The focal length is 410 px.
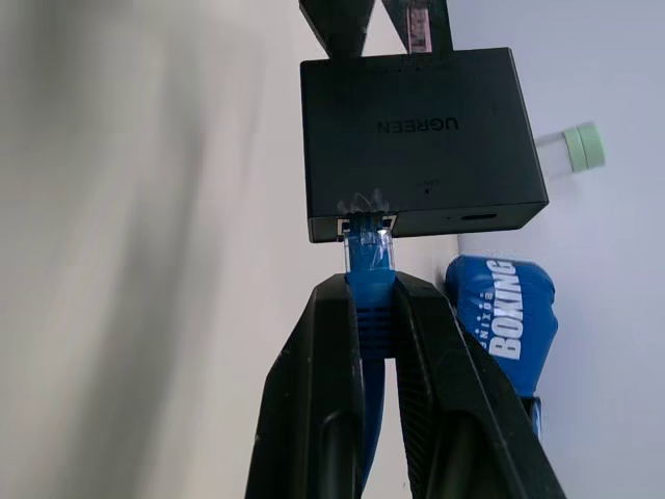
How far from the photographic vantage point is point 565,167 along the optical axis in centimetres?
69.6

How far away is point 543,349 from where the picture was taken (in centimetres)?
62.3

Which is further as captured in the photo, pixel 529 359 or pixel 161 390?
pixel 529 359

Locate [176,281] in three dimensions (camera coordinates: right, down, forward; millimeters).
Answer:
(-67, 15, 180)

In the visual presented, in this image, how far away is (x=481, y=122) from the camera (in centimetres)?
10.6

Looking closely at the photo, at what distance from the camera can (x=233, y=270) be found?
0.701 ft

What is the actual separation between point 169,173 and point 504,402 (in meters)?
0.171

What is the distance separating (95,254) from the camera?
0.487 ft

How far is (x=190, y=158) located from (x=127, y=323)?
8.6 centimetres

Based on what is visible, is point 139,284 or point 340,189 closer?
point 340,189

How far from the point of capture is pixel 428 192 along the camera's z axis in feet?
0.324

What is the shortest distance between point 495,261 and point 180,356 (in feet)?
1.876

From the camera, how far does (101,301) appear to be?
14.7 cm

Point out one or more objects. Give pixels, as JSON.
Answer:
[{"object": "blue Ethernet cable", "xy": [370, 271]}]

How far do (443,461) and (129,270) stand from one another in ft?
0.457

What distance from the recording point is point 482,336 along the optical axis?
24.20 inches

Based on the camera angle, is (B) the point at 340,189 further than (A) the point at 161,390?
No

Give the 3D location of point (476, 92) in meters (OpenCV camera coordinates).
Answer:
(0.040, -0.042, 0.111)
